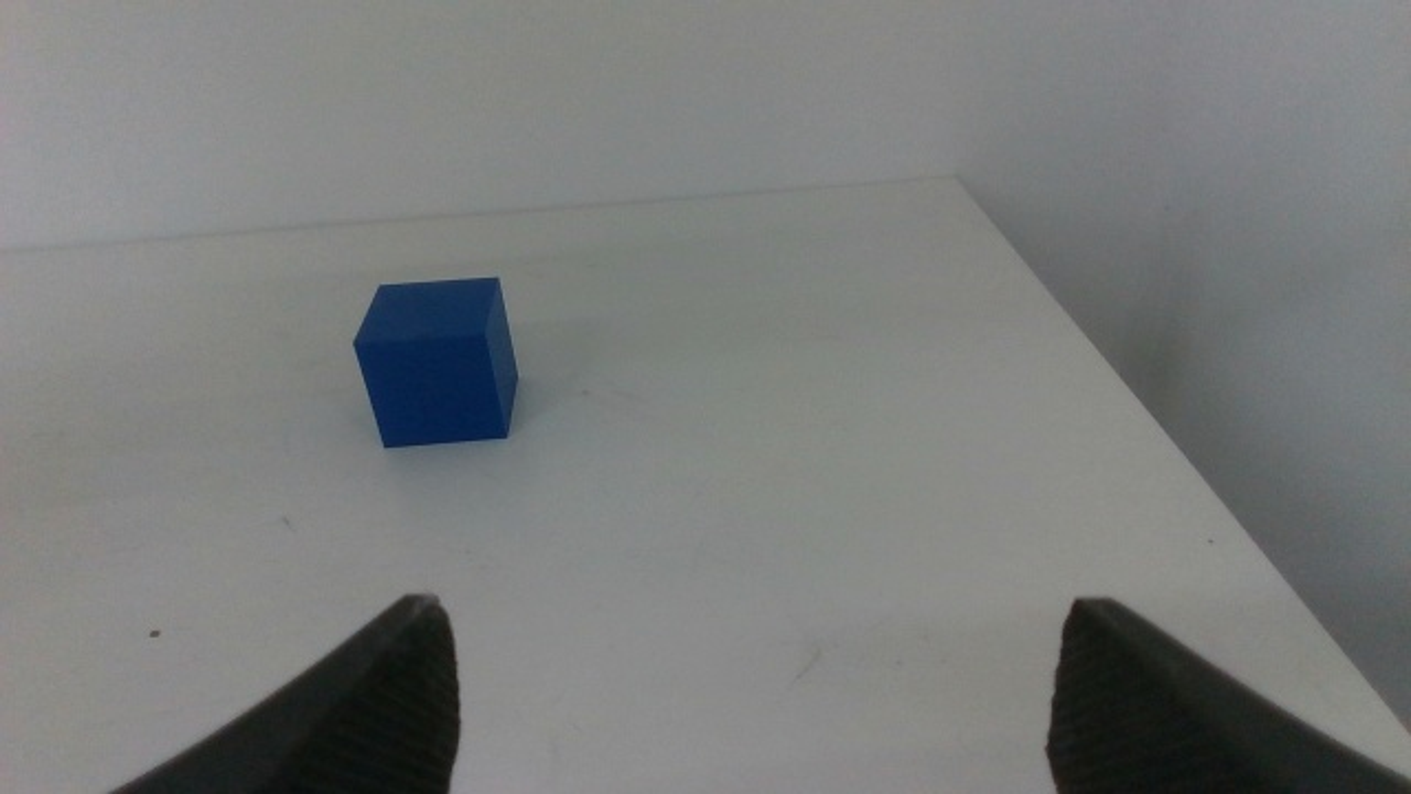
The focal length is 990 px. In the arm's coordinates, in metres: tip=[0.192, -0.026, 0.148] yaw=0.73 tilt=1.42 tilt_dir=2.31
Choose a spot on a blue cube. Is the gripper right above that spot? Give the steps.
Blue cube: at (437, 365)
Spot straight below the gripper: below the image
Offset right in the image ≈ -0.118 m
Offset up in the image ≈ 0.259 m
Image right, in the arm's axes = (cos(yaw), sin(yaw)) = (cos(0.73), sin(0.73)) = (0.745, 0.667)
Image up, in the arm's axes = (-sin(yaw), cos(yaw)) = (-0.667, 0.745)
Move = offset right × image right + offset up × image up = -0.118 × (0.745, 0.667) + 0.259 × (-0.667, 0.745) = (-0.261, 0.114) m
Target = tip + move = (0.192, -0.026) + (-0.261, 0.114) = (-0.069, 0.088) m
Distance to move = √((-0.261)² + 0.114²) = 0.285 m
Lined up (within 0.02 m)? 0.285 ≥ 0.02, so no
